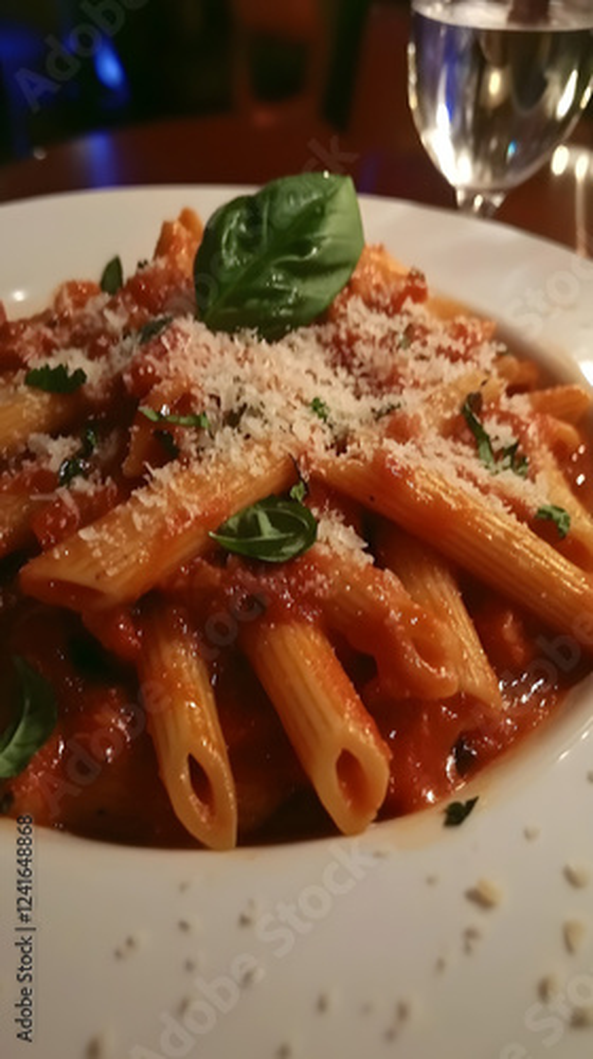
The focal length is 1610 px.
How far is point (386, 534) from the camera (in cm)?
29.9
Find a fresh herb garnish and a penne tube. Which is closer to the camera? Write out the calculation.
Fresh herb garnish: at (278, 255), depth ~ 31.8 cm
Penne tube: at (153, 530), depth ~ 27.5 cm
Comparison: 27.5 < 31.8
Answer: penne tube
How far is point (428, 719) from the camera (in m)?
0.28
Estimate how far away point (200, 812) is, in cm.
26.3
